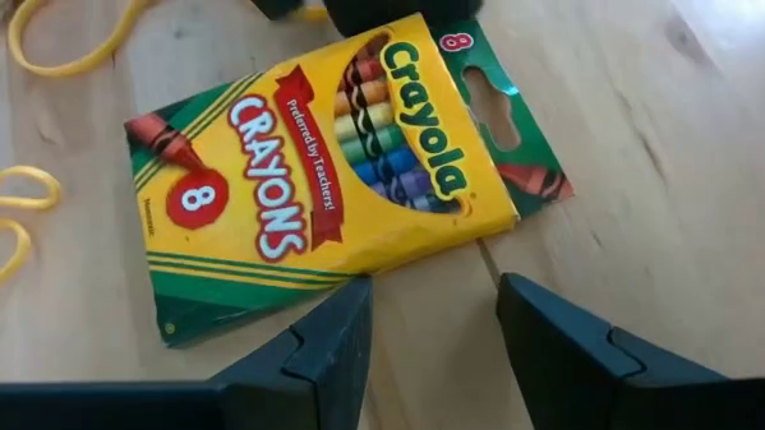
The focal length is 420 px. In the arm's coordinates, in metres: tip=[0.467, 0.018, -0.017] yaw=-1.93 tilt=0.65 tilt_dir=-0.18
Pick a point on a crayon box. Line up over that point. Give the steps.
Crayon box: pixel (333, 167)
Spot straight below the gripper: (446, 297)
Offset right in the picture ≈ -0.026 m
Offset up in the picture ≈ 0.029 m
Picture right, in the arm's axes = (cos(yaw), sin(yaw)) = (cos(-1.93), sin(-1.93)) = (-0.352, -0.936)
Picture up, in the arm's axes = (-sin(yaw), cos(yaw)) = (0.936, -0.352)
Move = offset right × picture right + offset up × picture up = -0.026 × (-0.352, -0.936) + 0.029 × (0.936, -0.352) = (0.036, 0.014) m
New position = tip + move = (0.467, 0.018) + (0.036, 0.014) = (0.503, 0.032) m
Length of the move = √(0.036² + 0.014²) = 0.039 m
Lined up before moving (within 0.02 m)? 0.039 ≥ 0.02, so no
